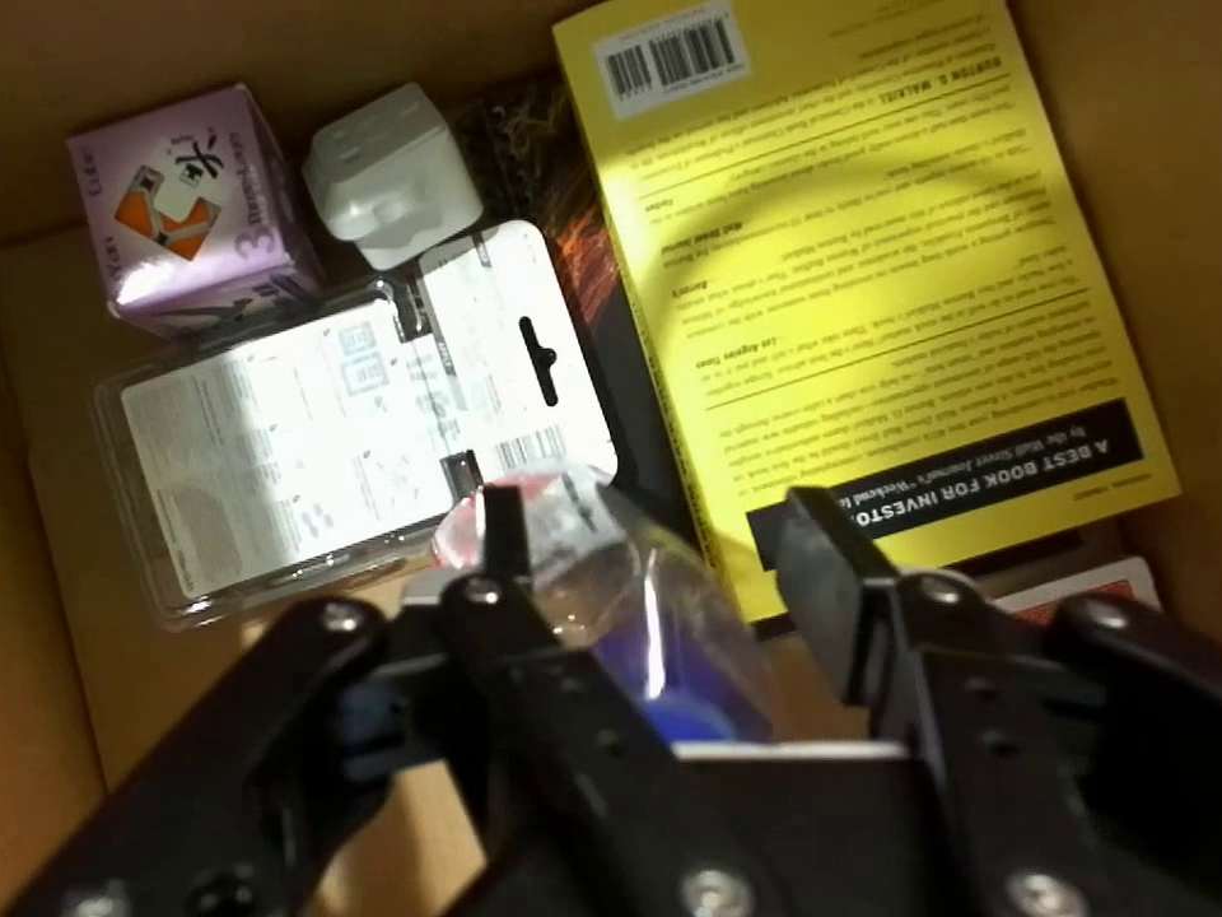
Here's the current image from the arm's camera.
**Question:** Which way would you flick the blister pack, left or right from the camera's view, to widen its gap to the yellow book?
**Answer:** left

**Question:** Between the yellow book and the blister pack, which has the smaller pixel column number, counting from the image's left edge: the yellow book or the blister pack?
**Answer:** the blister pack

